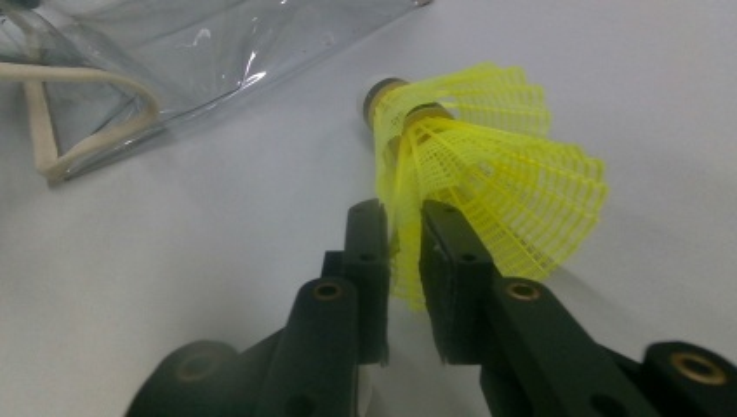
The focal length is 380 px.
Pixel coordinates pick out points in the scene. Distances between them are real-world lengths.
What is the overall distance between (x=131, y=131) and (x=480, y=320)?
203mm

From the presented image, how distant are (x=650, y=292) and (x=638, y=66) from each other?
0.384 feet

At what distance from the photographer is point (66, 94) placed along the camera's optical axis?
0.245 meters

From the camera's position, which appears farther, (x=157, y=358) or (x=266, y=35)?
(x=266, y=35)

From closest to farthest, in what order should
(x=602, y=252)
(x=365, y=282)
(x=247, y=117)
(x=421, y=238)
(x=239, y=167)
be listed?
(x=365, y=282) → (x=421, y=238) → (x=602, y=252) → (x=239, y=167) → (x=247, y=117)

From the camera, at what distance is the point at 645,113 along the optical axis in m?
0.162

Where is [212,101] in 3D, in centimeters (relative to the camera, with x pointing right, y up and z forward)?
(-8.8, 6.1, 21.5)

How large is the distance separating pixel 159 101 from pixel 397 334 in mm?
169

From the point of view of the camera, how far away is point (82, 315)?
15.1 cm

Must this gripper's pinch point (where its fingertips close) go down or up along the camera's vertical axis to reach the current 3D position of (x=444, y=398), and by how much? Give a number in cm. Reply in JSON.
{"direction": "down", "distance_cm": 5.2}

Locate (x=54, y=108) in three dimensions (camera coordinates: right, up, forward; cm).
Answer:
(-19.8, 6.3, 23.6)

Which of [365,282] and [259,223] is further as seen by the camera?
[259,223]

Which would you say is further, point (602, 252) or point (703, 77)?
point (703, 77)

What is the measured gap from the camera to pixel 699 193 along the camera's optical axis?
0.138m

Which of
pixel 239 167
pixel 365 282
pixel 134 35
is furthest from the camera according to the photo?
pixel 134 35

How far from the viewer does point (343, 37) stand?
23.3 centimetres

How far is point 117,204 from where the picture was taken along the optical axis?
184 mm

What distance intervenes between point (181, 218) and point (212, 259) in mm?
31

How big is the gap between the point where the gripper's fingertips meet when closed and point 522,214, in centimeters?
4.3

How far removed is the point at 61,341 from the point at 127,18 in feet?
0.886

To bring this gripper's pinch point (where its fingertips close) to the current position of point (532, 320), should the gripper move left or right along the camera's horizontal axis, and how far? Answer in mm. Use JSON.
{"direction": "right", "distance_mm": 18}

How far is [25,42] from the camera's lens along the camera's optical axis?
0.294m

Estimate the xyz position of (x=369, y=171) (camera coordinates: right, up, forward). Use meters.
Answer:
(0.001, 0.016, 0.170)

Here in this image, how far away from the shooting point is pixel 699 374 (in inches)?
2.07

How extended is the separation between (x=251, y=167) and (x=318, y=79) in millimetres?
68

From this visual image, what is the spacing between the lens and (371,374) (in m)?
0.121

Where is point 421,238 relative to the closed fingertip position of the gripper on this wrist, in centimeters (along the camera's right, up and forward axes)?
(0.4, -0.1, -1.9)
